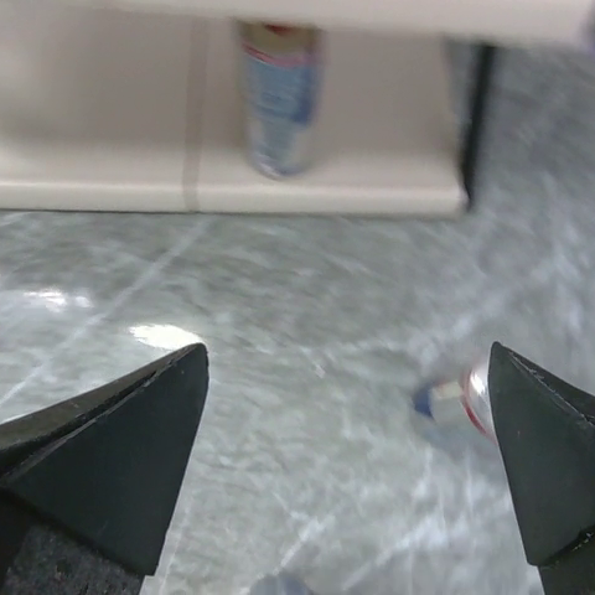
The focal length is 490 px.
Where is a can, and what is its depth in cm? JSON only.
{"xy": [280, 52], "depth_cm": 28.1}
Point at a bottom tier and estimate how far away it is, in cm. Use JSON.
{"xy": [93, 110], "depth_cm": 39.7}
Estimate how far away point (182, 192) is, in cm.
39.1
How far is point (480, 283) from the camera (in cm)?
43.5
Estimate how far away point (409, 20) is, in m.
0.232
